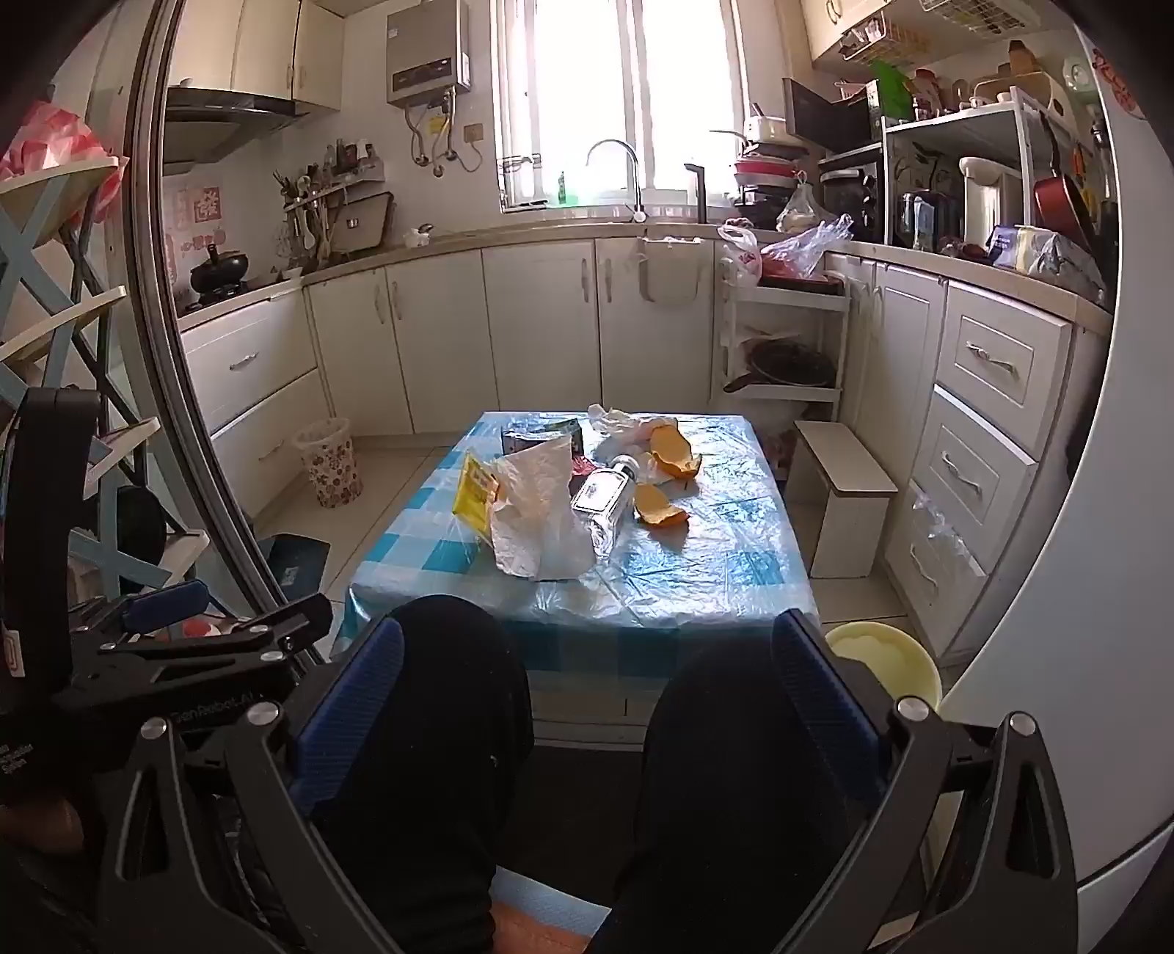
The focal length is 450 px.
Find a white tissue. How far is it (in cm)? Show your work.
Position in the image: (540, 538)
Endpoints: (490, 523), (570, 507)
Apparent span = √((570 − 490)² + (523 − 507)²) = 82 px
Actual span ≈ 8.4 cm
Distance from the camera = focal length × actual span / apparent span = 450 × 8.4 / 82 = 46.1 cm
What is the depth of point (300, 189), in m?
1.446
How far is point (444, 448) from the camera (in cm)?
169.4
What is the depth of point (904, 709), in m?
0.062
